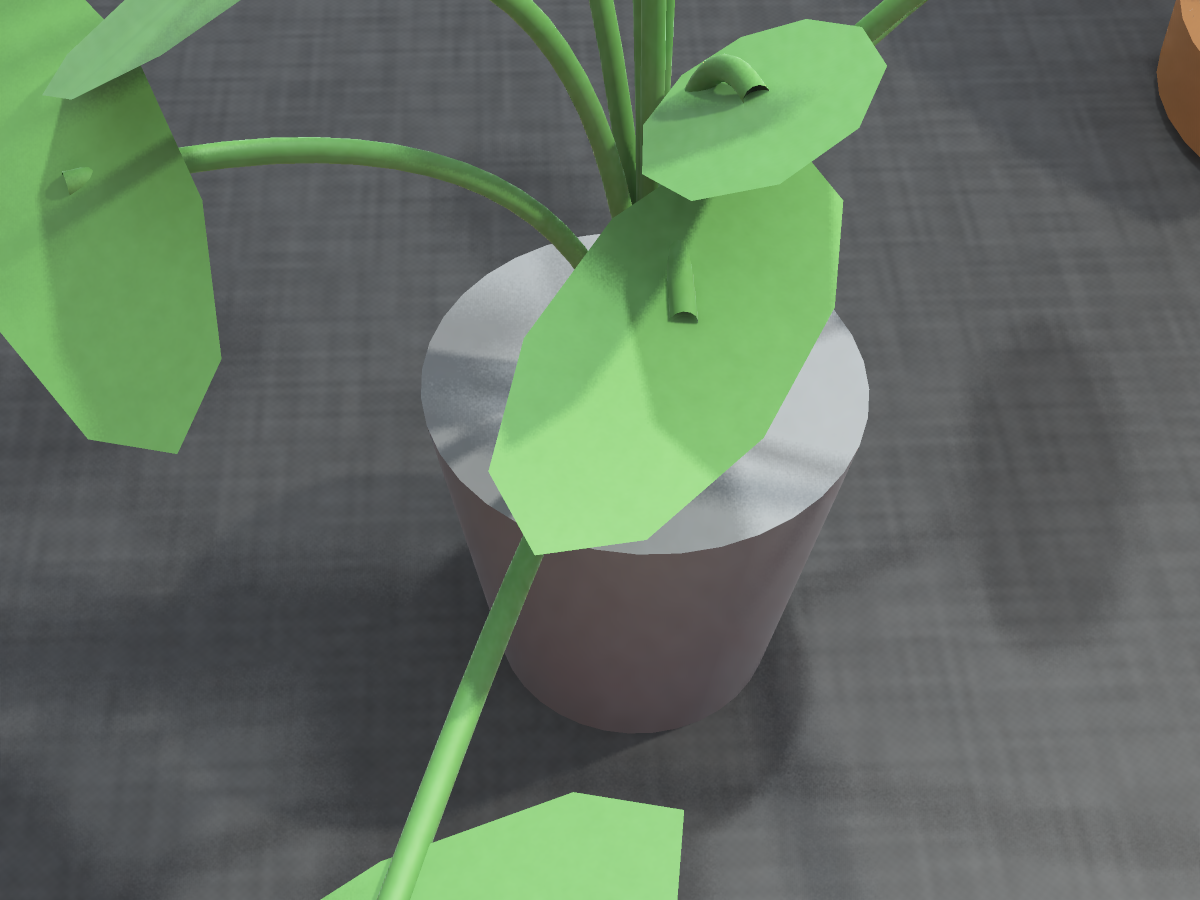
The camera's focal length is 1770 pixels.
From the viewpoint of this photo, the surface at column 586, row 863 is 8.5 inches away.
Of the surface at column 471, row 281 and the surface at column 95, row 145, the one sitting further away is the surface at column 471, row 281.
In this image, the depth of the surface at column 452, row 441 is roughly 13.1 inches.
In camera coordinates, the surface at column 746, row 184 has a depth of 8.2 inches.
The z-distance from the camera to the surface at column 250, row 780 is 14.7 inches.
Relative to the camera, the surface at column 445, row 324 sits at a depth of 14.0 inches.
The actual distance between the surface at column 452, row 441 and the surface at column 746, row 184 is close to 5.3 inches.
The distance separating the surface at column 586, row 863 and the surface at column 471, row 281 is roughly 11.1 inches.
